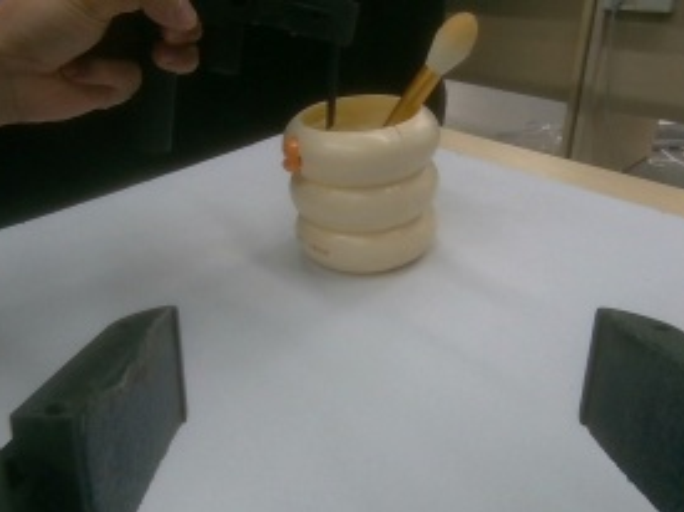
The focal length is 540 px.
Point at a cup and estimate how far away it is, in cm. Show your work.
Pixel: (364, 180)
Edges: (289, 183), (436, 183)
Size in the image = 436 − 289 = 147 px
Physical size ≈ 9.6 cm
Distance = focal length × physical size ÷ size in the image = 540 × 9.6 ÷ 147 = 35.3 cm
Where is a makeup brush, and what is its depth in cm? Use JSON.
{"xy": [456, 36], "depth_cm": 31.6}
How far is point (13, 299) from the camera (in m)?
0.380
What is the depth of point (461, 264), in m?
0.374
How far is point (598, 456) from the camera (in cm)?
24.1
